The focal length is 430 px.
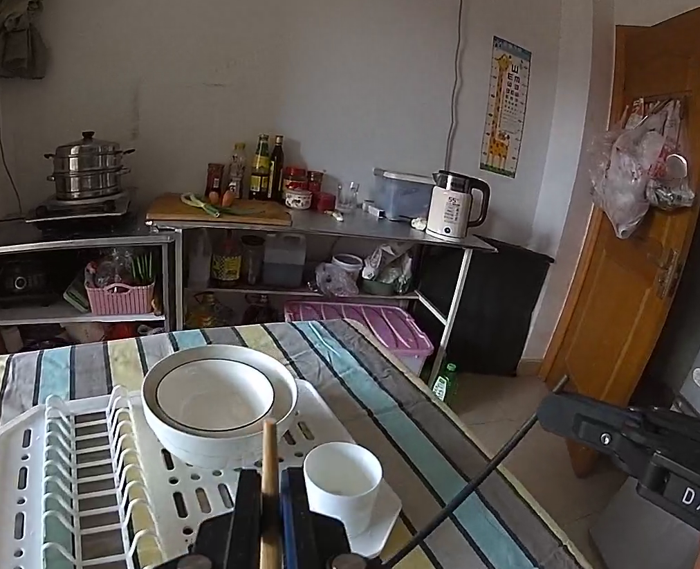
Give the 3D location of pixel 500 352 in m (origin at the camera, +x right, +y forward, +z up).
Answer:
(0.791, 2.105, -0.319)

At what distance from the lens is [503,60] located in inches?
69.42

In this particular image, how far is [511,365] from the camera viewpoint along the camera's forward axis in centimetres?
216.1

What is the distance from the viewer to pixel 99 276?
45.81 inches

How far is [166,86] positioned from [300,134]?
554 mm

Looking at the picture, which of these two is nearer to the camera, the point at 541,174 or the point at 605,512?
the point at 605,512

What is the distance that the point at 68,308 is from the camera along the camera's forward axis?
1161 millimetres

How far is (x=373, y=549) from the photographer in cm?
31.3

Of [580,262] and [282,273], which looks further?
[580,262]

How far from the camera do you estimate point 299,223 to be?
1.352 m

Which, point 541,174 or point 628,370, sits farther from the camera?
point 541,174

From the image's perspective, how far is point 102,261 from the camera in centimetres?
119.0

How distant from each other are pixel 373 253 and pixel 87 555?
1.527m

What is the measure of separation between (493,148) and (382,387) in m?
1.693

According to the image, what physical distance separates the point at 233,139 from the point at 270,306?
70.0cm

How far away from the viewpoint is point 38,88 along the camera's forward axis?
118.8cm

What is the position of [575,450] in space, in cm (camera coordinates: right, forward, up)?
(101.8, 156.8, -64.7)
